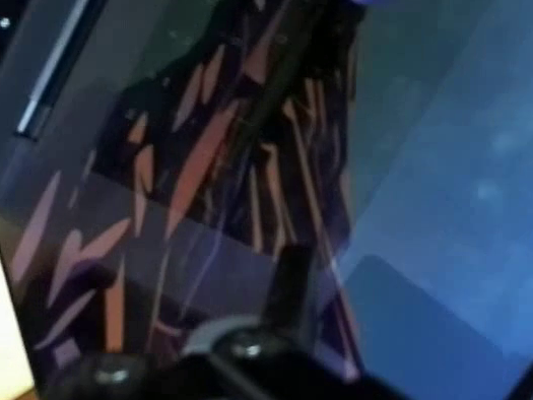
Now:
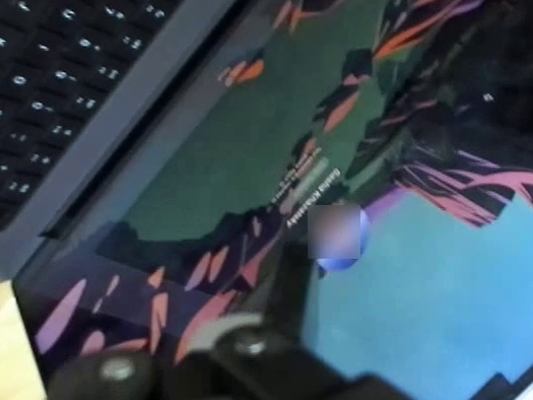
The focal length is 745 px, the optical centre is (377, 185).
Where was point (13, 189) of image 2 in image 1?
out of view
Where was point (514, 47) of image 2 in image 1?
out of view
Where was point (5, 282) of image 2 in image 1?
out of view
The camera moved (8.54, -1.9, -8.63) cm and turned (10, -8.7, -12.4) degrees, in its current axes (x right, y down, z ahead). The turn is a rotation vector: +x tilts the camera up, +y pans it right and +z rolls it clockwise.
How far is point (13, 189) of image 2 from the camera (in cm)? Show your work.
In image 1: out of view, so can't triangulate
Depth: about 37.0 cm
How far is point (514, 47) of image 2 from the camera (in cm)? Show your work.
In image 1: out of view, so can't triangulate
Depth: about 28.1 cm
